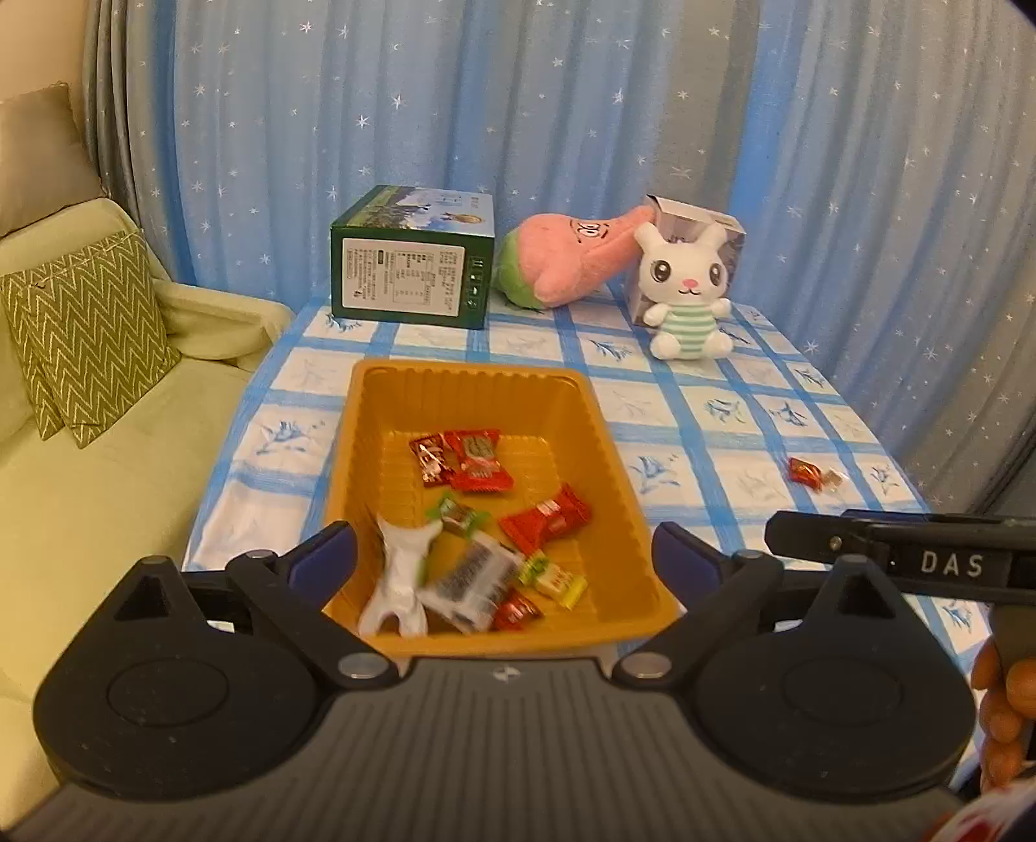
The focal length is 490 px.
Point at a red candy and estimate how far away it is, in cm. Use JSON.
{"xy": [551, 519], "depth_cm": 36.2}
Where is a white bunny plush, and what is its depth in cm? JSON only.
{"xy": [681, 276], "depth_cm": 58.1}
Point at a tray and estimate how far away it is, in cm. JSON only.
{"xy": [548, 419], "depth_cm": 46.7}
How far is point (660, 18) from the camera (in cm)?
60.1
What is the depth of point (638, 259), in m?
0.664
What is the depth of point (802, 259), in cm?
79.9
